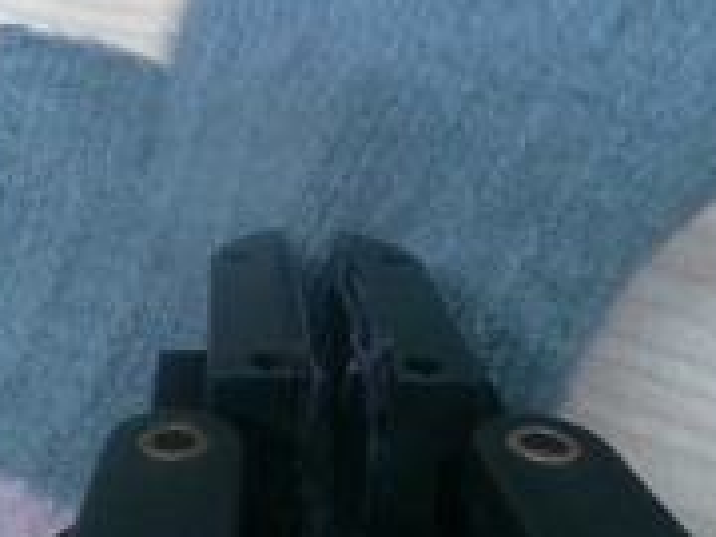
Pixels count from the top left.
Does the spot at pixel (483,69) fall at a range of less than 1.8 inches from the camera? no
Does the spot at pixel (379,296) fall at a range of less than 4.4 inches from the camera? yes
Does the spot at pixel (145,320) fall at a range of less than 10 inches from the camera? yes
Does the spot at pixel (173,348) fall at a range of less than 6 inches from the camera? yes
